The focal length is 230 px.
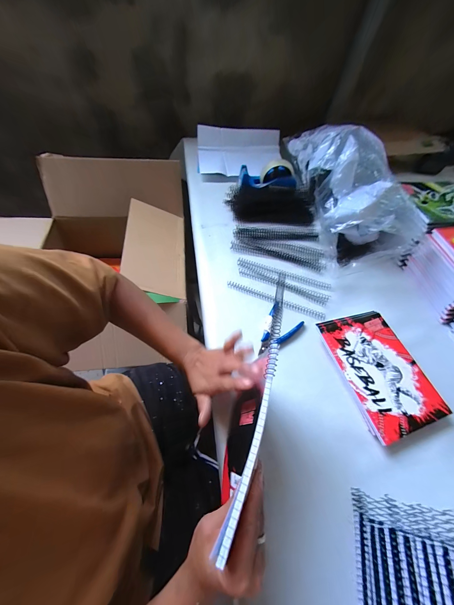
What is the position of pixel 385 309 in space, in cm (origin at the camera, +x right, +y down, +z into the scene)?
(35.3, 1.5, 51.1)

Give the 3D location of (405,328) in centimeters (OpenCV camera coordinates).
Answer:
(38.4, 5.7, 49.5)

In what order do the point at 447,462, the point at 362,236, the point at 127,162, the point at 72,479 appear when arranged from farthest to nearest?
1. the point at 127,162
2. the point at 362,236
3. the point at 447,462
4. the point at 72,479

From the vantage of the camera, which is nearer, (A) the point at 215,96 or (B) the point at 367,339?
(B) the point at 367,339

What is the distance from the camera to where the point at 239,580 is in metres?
0.191

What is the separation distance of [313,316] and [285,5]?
0.903 m

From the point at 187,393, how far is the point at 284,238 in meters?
0.456

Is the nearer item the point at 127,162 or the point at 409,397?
the point at 409,397

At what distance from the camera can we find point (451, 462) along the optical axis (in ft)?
1.183

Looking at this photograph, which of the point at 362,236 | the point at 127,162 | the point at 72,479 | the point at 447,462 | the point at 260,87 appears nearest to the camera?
the point at 72,479

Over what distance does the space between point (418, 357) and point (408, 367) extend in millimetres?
75

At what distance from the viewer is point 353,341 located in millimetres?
438

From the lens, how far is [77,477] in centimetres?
21.5

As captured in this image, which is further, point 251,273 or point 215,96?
point 215,96

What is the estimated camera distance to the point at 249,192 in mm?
626

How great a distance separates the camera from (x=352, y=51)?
790 millimetres

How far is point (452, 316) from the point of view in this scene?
496mm

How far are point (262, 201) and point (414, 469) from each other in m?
0.636

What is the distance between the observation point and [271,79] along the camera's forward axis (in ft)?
2.734

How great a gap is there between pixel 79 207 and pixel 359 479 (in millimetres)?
1033

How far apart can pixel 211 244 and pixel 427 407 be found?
0.530 metres

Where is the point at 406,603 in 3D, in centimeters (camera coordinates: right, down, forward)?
(18.5, 31.1, 23.7)

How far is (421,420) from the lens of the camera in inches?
14.73
